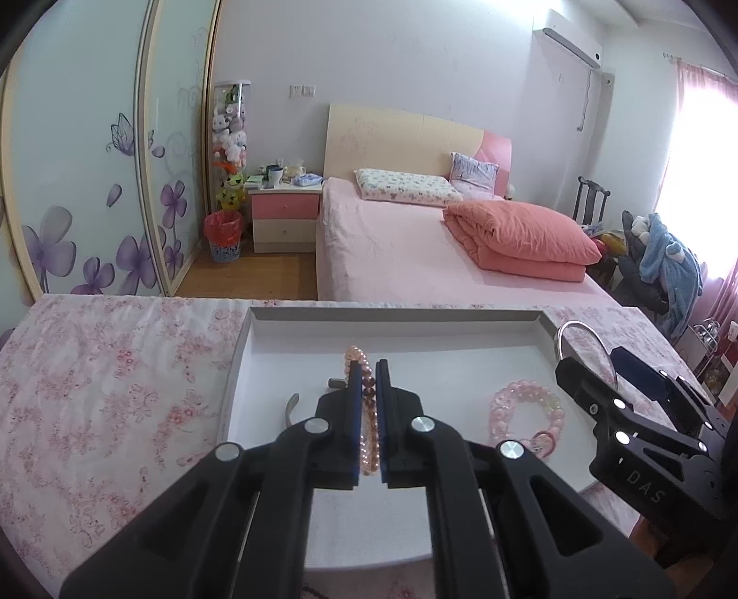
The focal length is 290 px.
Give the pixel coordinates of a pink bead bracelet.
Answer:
[356,357]

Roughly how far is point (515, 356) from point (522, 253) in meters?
0.921

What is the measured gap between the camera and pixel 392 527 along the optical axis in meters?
0.138

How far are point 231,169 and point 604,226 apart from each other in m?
3.060

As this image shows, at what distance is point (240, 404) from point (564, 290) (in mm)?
1343

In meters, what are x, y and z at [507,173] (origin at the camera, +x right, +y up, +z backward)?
(1.146, 1.042, -2.023)

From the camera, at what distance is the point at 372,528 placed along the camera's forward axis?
0.136m

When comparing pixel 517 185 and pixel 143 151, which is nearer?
pixel 143 151

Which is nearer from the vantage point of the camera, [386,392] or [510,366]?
[386,392]

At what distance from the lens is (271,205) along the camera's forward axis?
166.3 cm

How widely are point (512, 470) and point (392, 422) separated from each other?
1.53 inches

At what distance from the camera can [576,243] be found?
41.83 inches

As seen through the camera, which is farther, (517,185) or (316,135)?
(517,185)

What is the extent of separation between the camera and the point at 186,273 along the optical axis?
1551 millimetres

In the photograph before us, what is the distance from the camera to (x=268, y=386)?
0.705 ft

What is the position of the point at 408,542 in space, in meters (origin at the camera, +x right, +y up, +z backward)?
(0.025, -0.150, -0.130)

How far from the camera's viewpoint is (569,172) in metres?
2.199

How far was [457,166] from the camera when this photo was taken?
6.172 feet
